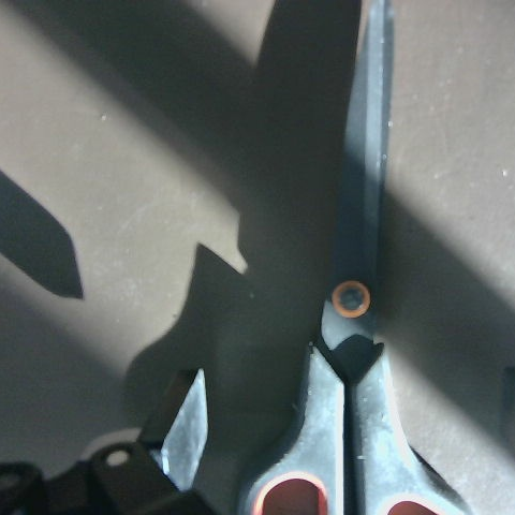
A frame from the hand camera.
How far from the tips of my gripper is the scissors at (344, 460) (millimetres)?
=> 25mm, roughly.
